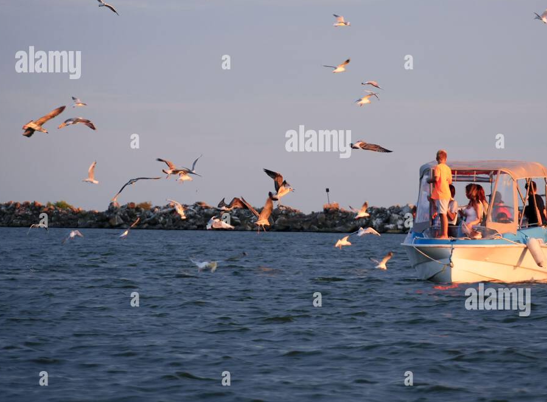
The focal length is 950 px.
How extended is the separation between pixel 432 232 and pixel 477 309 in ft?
9.76

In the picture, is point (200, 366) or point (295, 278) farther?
point (295, 278)

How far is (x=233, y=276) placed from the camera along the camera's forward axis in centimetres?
3185

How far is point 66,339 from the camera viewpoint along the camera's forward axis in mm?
17234

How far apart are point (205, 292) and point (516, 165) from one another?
8.88 m

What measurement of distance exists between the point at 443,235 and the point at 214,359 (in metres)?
9.28

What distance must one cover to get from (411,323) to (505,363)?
4.41 metres

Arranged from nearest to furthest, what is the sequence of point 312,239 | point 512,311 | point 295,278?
1. point 512,311
2. point 295,278
3. point 312,239

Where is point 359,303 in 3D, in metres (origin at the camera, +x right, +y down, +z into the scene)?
(2.05, 2.44, 22.60)

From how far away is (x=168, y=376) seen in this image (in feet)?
44.8

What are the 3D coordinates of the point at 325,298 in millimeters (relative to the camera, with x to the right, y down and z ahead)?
(1327, 2465, 24119)

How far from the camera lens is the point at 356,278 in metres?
30.6

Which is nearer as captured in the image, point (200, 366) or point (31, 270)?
point (200, 366)

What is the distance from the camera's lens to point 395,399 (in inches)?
479

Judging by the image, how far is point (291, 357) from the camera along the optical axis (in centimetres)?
1523

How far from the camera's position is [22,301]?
23609mm

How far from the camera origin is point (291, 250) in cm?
5316

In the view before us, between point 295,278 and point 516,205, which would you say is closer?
point 516,205

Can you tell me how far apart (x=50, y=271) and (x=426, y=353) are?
21491mm

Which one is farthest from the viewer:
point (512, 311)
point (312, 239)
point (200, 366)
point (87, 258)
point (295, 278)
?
point (312, 239)

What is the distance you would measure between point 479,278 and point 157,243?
138 ft

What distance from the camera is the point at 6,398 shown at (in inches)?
485

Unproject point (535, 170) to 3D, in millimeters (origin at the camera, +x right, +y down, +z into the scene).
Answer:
(6912, -799, 24814)
